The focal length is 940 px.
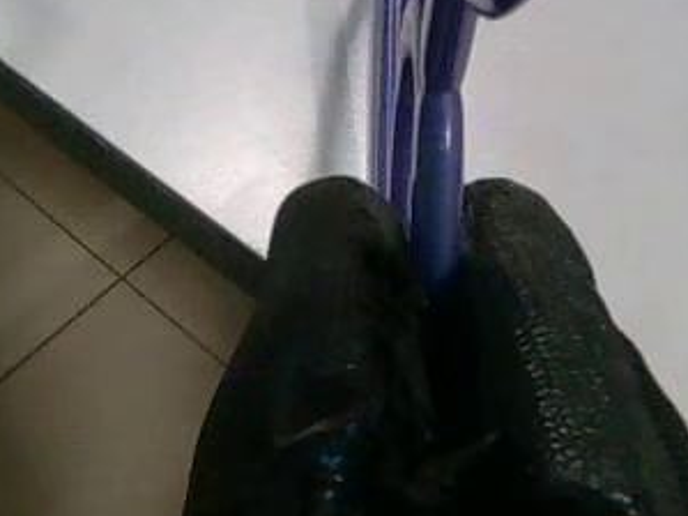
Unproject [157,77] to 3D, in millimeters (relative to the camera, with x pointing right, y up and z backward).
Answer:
(-41, 40, -201)

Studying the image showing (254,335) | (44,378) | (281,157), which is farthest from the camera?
(44,378)

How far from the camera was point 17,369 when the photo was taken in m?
0.90

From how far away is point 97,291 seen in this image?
954mm

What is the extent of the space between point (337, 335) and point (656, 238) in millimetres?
134

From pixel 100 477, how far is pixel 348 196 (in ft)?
2.76

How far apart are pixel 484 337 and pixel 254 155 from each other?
130 millimetres

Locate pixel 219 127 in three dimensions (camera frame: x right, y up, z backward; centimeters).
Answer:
(-2.7, 2.8, -19.6)

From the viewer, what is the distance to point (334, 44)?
213mm

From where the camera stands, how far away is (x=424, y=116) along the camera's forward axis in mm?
86

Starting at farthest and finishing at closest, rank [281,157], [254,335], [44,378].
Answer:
1. [44,378]
2. [281,157]
3. [254,335]

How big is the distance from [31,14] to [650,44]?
0.14 meters

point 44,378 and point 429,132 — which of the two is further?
point 44,378

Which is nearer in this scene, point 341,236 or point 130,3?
point 341,236

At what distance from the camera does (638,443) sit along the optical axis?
62 mm

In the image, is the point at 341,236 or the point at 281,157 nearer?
the point at 341,236

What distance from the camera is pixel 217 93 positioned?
0.658ft

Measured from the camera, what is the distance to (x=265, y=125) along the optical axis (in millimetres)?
198

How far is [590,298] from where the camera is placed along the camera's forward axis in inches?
2.88

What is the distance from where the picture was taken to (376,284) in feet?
0.24

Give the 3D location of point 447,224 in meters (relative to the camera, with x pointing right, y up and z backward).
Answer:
(0.009, 0.003, -0.082)
